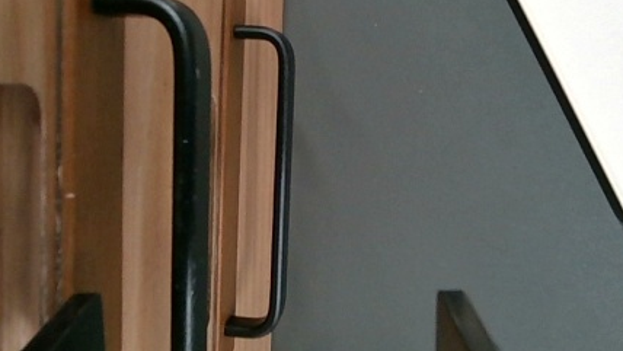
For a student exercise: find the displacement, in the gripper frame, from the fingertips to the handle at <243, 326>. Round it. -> left 2 cm / down 9 cm / forward 14 cm
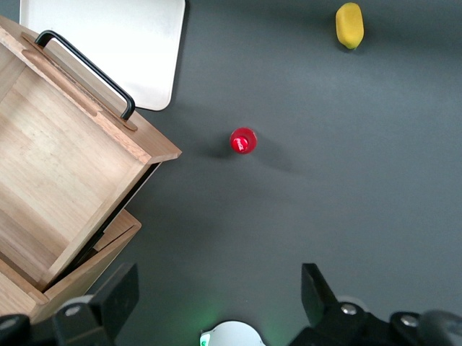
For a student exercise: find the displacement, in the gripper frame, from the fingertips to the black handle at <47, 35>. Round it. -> left 25 cm / up 21 cm / forward 25 cm
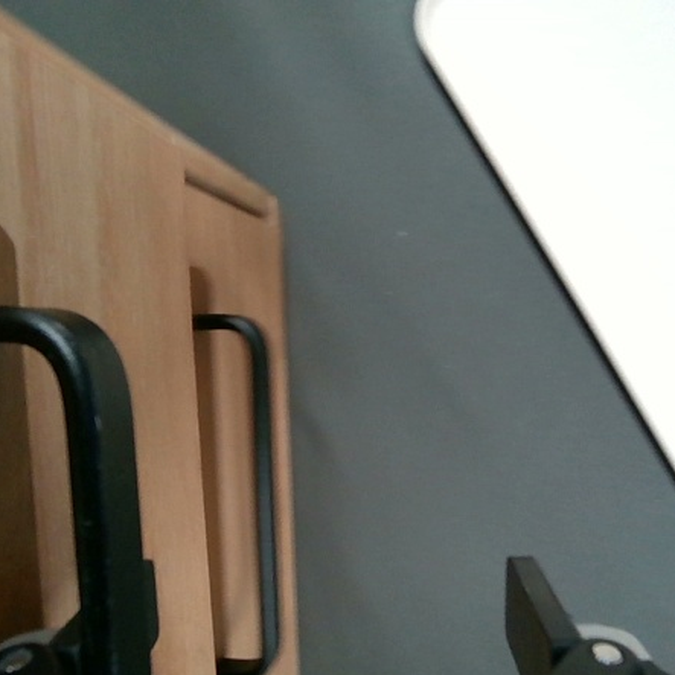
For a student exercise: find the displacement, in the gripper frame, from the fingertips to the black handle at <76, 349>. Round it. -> left 4 cm / up 6 cm / back 4 cm
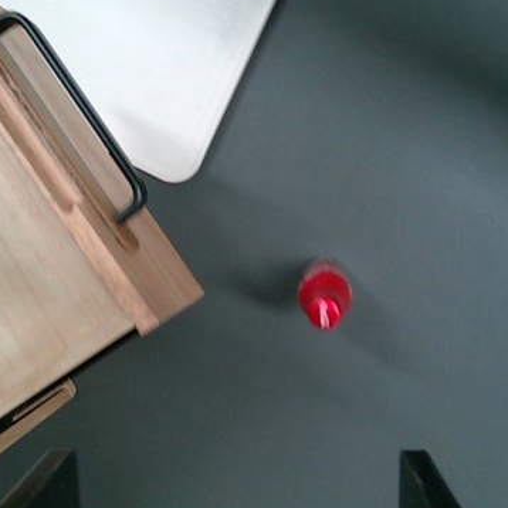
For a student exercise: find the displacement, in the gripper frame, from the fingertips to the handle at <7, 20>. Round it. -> left 17 cm / up 20 cm / forward 24 cm
